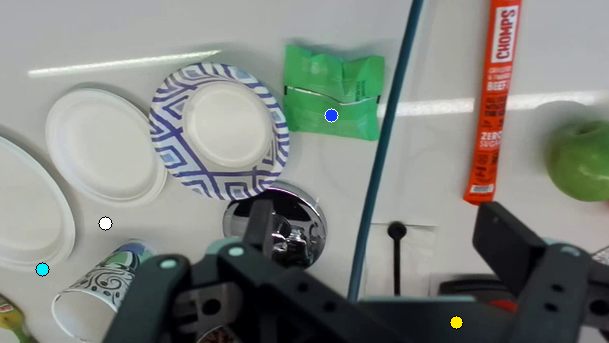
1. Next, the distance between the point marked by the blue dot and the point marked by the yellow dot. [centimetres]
30.2
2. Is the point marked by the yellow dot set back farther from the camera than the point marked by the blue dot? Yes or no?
no
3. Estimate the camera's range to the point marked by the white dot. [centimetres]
50.5
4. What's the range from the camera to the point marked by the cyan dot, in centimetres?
53.5
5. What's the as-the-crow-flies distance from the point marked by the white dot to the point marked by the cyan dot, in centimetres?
13.0
